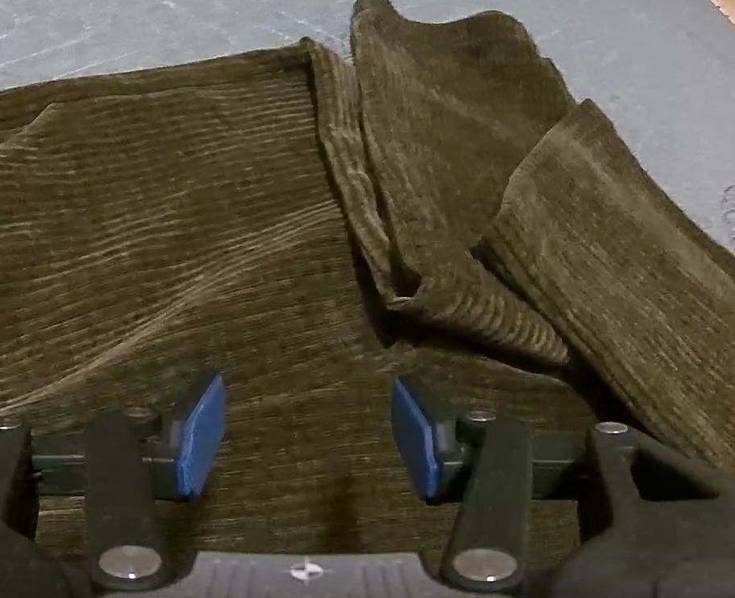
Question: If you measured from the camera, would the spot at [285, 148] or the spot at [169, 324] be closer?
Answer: the spot at [169, 324]

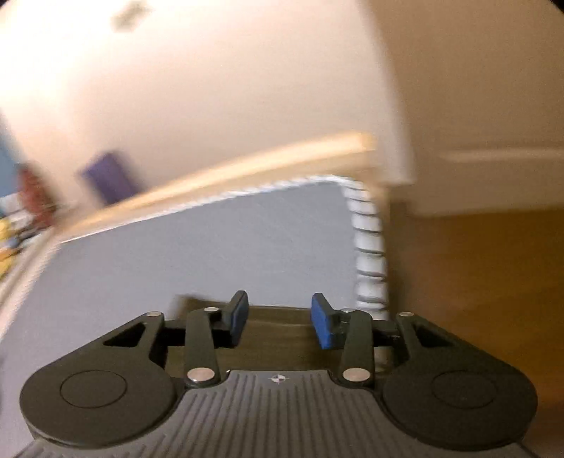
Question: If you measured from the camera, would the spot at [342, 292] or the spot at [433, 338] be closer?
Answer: the spot at [433, 338]

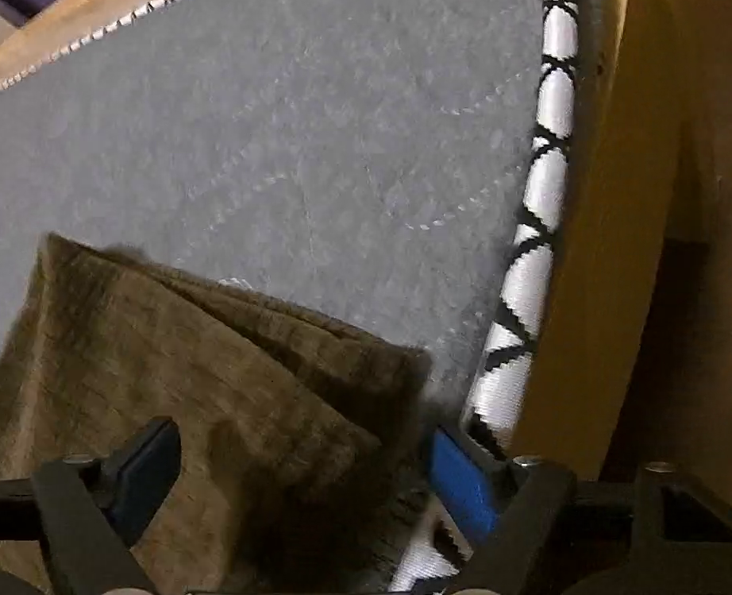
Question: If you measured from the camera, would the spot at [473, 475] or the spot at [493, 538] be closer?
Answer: the spot at [493, 538]

